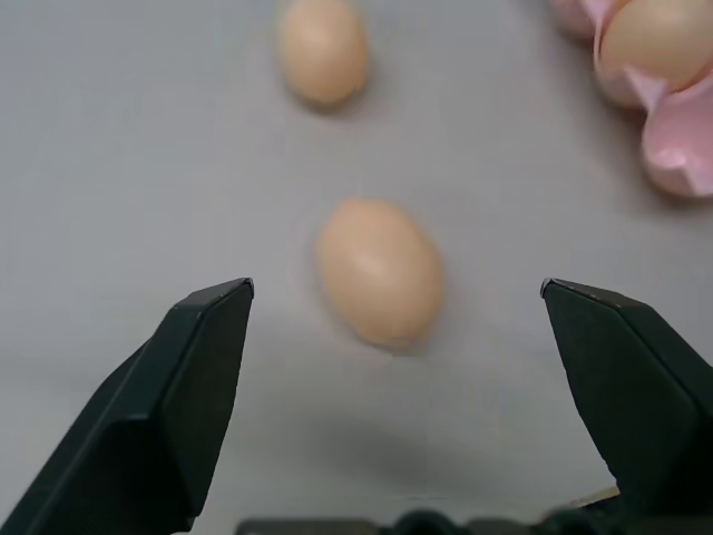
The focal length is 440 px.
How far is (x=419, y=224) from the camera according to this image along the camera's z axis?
0.537 ft

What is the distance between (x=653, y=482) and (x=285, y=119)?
167 millimetres

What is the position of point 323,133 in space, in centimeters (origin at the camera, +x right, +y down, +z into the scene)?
(-1.3, -5.6, 18.0)

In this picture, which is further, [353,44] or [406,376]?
[353,44]

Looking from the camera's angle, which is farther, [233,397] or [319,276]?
[319,276]

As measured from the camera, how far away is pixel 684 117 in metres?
0.170

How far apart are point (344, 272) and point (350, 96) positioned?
0.303 feet

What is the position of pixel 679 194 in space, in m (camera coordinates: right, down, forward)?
(0.132, -0.031, 0.177)

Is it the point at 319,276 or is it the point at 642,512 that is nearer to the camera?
the point at 642,512

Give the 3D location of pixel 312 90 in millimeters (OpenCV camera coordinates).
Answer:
(-18, -72, 175)

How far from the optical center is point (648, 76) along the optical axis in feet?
0.538

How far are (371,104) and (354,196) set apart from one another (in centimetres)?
4.7

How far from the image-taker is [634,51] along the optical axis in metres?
0.164

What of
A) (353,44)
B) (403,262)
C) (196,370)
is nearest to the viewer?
(196,370)

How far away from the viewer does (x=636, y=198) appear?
6.90 inches

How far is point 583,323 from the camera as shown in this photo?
86 mm

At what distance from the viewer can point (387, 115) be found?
0.608 ft

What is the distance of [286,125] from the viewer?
181mm

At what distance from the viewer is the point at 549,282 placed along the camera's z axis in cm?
10.1

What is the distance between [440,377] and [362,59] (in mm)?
124

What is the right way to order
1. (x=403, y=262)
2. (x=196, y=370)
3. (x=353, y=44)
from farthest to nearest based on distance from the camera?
1. (x=353, y=44)
2. (x=403, y=262)
3. (x=196, y=370)

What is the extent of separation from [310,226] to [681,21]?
0.153 metres

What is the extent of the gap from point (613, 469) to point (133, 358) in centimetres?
8.2
